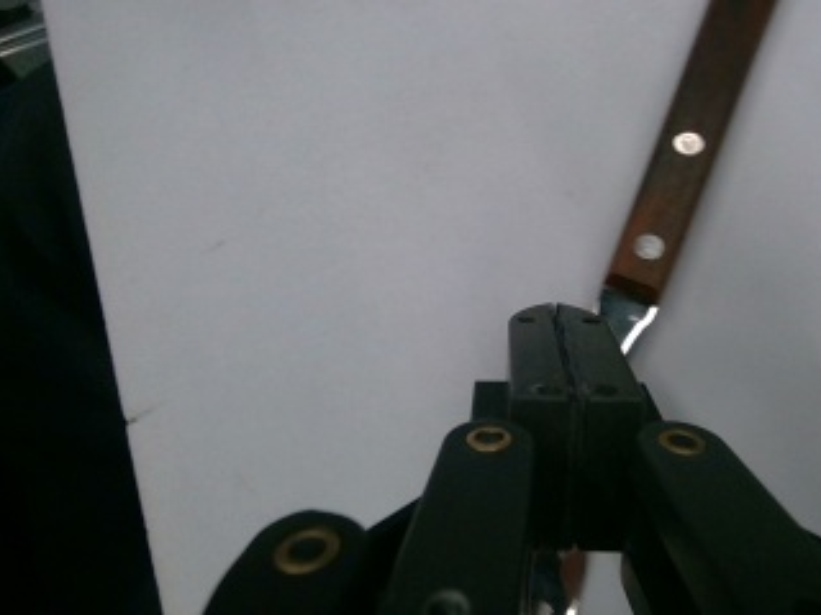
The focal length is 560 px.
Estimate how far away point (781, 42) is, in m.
0.141
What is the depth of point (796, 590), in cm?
4.8
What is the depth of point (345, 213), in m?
0.137
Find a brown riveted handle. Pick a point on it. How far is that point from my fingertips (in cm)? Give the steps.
Where the fingertips would meet: at (541, 339), depth ≈ 11.2 cm
Brown riveted handle: at (699, 106), depth ≈ 12.7 cm
Ahead = object depth - fingertip depth = 12.7 - 11.2 = 1.5 cm
Right of the fingertips ≈ 3.7 cm
Down from the fingertips ≈ -5.3 cm
Straight-line distance = √(ahead² + right² + down²) = √(1.5² + 3.7² + (-5.3)²) = 6.6 cm
